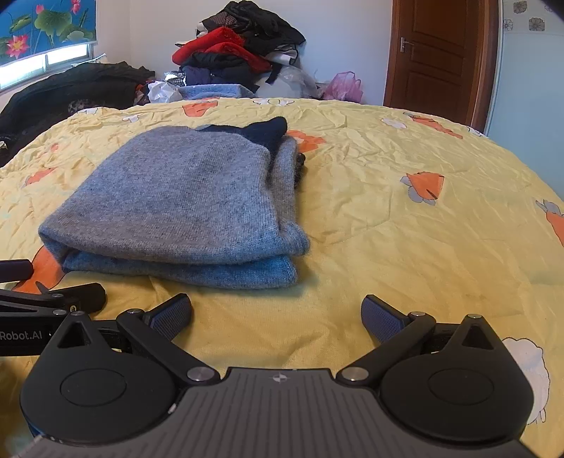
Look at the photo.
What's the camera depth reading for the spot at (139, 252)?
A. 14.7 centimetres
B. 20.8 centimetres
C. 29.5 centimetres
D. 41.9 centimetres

A

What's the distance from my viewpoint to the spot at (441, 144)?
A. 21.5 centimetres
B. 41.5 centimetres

B

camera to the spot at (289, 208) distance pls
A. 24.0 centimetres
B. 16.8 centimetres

B

